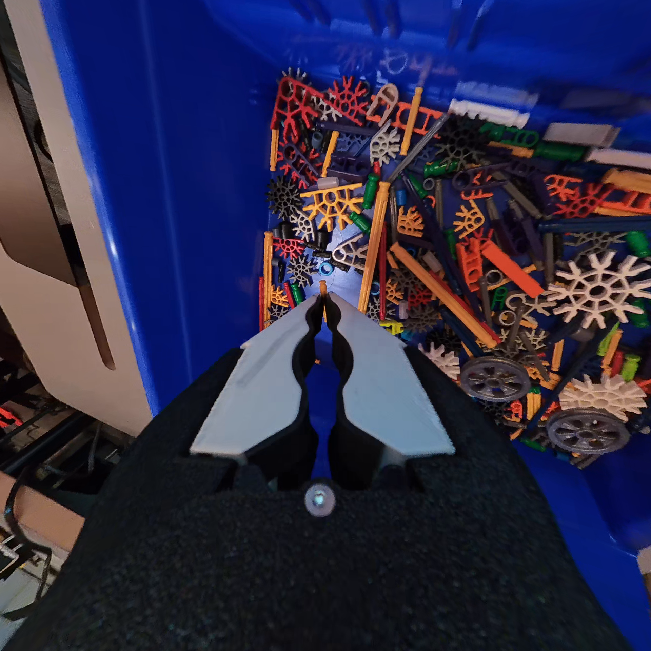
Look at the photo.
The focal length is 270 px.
**Question:** What distance is the spot at (453, 337) from the camera at?
**Answer:** approximately 17.8 cm

**Question:** What distance is the spot at (498, 166) from the camera at?
**Answer:** approximately 12.6 cm

**Question:** What distance is the spot at (366, 163) from the camera at?
**Answer:** approximately 14.5 cm

**Question:** What distance is the spot at (483, 420) from the camera at?
**Answer:** approximately 7.0 cm

**Question:** What distance is the spot at (370, 277) from the camera at?
**Answer:** approximately 17.1 cm

